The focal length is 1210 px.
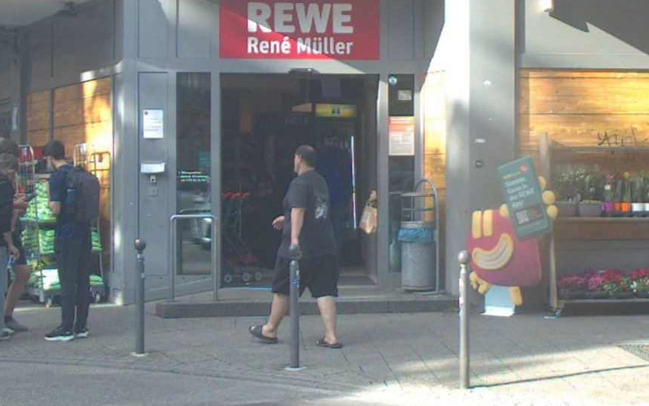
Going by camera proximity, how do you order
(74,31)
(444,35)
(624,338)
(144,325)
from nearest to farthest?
(624,338)
(144,325)
(444,35)
(74,31)

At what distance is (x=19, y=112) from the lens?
1720 cm

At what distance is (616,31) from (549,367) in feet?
15.4

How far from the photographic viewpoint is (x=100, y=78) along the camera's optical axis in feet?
46.9

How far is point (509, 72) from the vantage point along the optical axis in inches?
496

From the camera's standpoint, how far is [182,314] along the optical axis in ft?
40.7

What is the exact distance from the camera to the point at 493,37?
1257cm

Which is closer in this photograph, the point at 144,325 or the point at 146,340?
the point at 146,340

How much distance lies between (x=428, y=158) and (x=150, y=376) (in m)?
5.15

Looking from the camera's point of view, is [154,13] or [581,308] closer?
[581,308]

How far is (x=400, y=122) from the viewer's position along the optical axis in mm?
13726

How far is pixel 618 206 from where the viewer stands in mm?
12393

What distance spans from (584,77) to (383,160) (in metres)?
2.46

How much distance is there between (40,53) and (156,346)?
6.88 metres

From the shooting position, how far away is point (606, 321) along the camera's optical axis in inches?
461

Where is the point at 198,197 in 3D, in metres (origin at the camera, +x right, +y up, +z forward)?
(-1.40, 0.06, 13.58)

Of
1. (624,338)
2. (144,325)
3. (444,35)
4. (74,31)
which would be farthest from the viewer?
(74,31)

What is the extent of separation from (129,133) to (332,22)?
254 centimetres

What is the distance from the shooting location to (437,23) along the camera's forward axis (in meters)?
13.5

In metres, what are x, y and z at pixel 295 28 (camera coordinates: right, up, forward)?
(-0.33, 1.87, 13.62)

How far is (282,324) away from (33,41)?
756 cm

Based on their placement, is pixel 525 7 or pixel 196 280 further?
pixel 196 280

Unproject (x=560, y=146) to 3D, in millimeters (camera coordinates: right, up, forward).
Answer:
(2436, 555, 12418)
